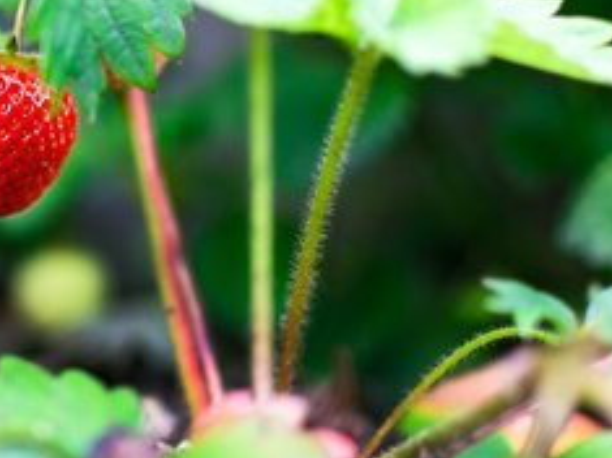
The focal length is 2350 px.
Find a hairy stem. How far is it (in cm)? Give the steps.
Location: (261, 212)
Endpoints: (259, 29), (261, 404)
Apparent size = √((261 - 259)² + (404 - 29)²) = 375 px
Physical size ≈ 6.6 cm
Depth = focal length · physical size / apparent size = 2350 · 6.6 / 375 = 41.4 cm
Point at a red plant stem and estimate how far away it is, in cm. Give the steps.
Location: (173, 266)
Endpoints: (131, 87), (204, 412)
Apparent size = √((204 - 131)² + (412 - 87)²) = 333 px
Physical size ≈ 5.8 cm
Depth = focal length · physical size / apparent size = 2350 · 5.8 / 333 = 40.9 cm
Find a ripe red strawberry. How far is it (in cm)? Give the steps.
Location: (1, 134)
Endpoints: (1, 55), (3, 214)
Apparent size = √((3 - 1)² + (214 - 55)²) = 159 px
Physical size ≈ 2.5 cm
Depth = focal length · physical size / apparent size = 2350 · 2.5 / 159 = 36.9 cm
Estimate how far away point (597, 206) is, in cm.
46.8
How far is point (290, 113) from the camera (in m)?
0.54
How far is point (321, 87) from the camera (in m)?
0.54
